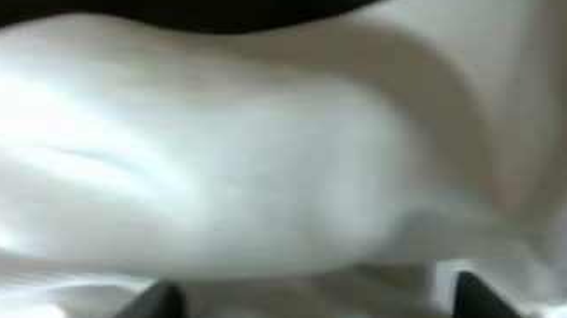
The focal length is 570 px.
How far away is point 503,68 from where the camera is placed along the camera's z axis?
4.39 inches

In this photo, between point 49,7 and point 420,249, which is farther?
point 420,249

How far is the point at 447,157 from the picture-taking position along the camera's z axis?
109mm

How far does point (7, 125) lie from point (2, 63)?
0.036ft

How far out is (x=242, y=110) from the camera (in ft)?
0.322

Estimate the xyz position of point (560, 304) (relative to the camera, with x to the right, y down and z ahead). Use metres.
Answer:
(0.058, 0.031, 0.118)

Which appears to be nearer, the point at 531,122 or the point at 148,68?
the point at 148,68

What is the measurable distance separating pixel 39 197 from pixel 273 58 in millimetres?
47

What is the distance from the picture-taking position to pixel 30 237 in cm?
10.3

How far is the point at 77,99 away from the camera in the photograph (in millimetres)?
94

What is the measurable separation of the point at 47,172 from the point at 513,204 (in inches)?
3.54

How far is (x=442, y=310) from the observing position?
0.367 feet

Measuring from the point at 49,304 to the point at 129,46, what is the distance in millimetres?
51

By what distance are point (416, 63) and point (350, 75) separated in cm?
1.4

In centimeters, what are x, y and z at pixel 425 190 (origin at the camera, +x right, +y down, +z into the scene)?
(2.7, 0.6, 10.7)

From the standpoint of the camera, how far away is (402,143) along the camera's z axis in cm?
10.4

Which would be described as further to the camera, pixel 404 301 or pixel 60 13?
pixel 404 301

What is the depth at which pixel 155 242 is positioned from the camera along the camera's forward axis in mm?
106

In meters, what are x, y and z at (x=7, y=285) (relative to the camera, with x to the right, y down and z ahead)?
(-0.048, 0.022, 0.106)

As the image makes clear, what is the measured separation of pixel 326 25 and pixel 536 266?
0.222 ft

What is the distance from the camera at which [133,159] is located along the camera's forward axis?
0.099 metres
